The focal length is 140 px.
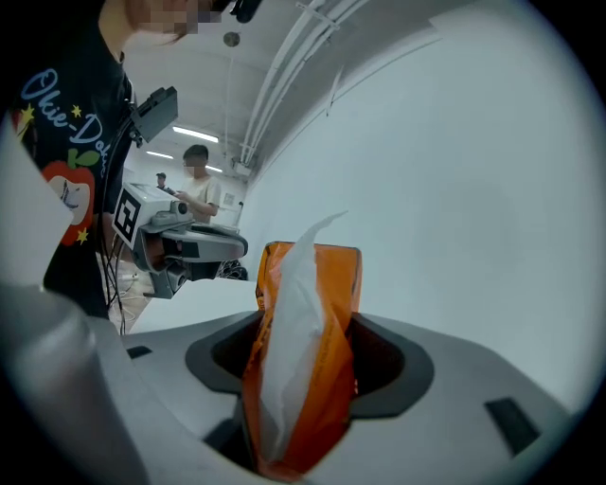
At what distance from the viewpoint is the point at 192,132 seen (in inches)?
122.19

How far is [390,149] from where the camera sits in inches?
16.83

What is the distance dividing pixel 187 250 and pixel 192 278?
0.272 ft

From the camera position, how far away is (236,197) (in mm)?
5972

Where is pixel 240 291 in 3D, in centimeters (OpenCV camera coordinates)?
(-29.7, 23.8, 62.5)

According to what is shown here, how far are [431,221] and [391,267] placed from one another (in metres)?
0.17

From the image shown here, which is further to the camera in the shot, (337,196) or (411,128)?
(337,196)

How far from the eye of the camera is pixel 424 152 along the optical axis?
0.31 meters

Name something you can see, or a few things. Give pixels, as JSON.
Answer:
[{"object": "orange packet", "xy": [304, 399]}]

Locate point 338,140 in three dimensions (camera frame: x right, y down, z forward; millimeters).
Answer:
(210, -608, 753)

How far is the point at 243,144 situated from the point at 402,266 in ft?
14.06

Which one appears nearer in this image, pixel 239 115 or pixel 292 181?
pixel 292 181

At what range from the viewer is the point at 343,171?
2.166 ft

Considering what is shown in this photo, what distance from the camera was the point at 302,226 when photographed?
3.022 ft

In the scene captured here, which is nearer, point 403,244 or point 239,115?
point 403,244

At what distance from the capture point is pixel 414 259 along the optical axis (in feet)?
1.03

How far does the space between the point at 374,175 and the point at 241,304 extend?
28.15 inches

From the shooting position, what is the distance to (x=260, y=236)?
1.82m
